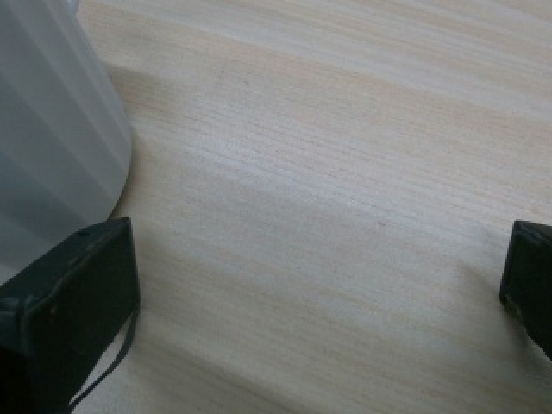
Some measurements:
is the surface at (439, 240) further away than 0.061 m from cam
Answer in JSON.
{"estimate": true}
For this image, is the surface at (444, 102) less than 0.22 m away from the camera? Answer in JSON.
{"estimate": true}
In this picture, how far from the camera is the mug at (4, 147), in m? Answer in JSON.
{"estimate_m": 0.068}
